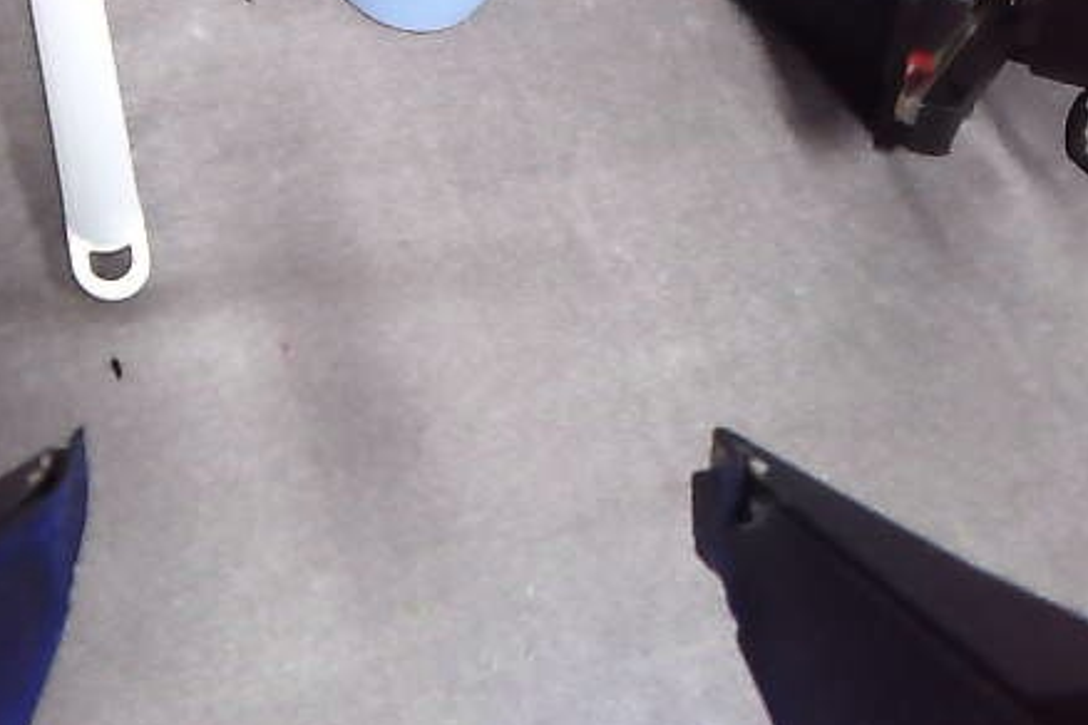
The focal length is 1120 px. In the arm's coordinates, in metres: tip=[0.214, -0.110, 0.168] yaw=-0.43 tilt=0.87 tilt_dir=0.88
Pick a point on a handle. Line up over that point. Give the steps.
Handle: at (105, 219)
Going straight down, the gripper lands at: (202, 679)
Offset right in the picture ~ -0.034 m
Offset up in the picture ~ 0.106 m
Picture right, in the arm's axes = (cos(yaw), sin(yaw)) = (cos(-0.43), sin(-0.43)) = (0.909, -0.417)
Picture up, in the arm's axes = (-sin(yaw), cos(yaw)) = (0.417, 0.909)
Move = offset right * picture right + offset up * picture up = -0.034 * (0.909, -0.417) + 0.106 * (0.417, 0.909) = (0.013, 0.111) m
Goal = tip + move = (0.214, -0.110) + (0.013, 0.111) = (0.227, 0.001) m
Distance to move = sqrt(0.013**2 + 0.111**2) = 0.112 m
Lined up already (within 0.02 m)? 0.112 >= 0.02, so no
